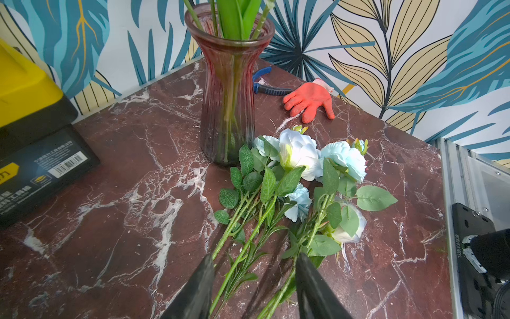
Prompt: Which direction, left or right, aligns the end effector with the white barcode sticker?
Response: left

